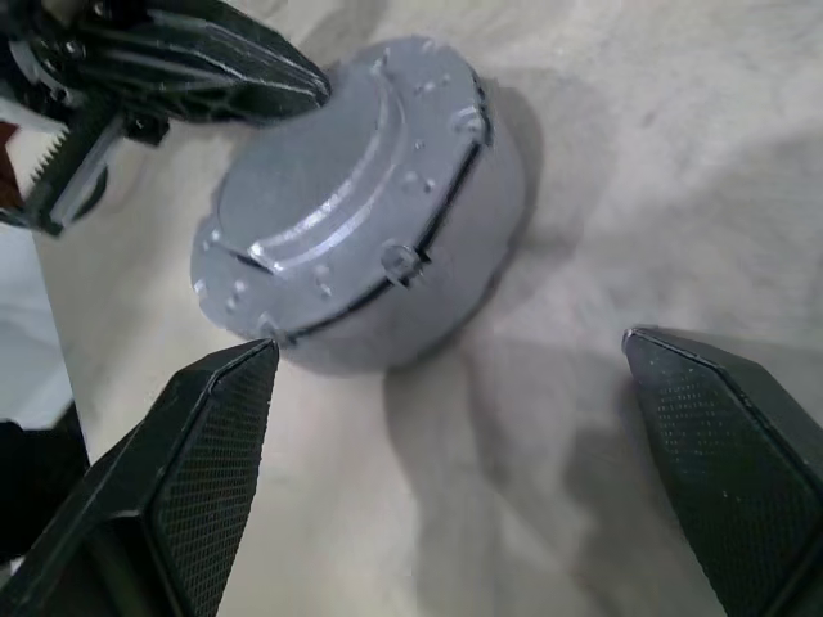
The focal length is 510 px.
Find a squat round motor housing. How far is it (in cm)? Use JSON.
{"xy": [355, 238], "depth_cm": 10.7}
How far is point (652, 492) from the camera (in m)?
0.092
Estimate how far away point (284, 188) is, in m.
0.120
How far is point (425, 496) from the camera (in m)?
0.118
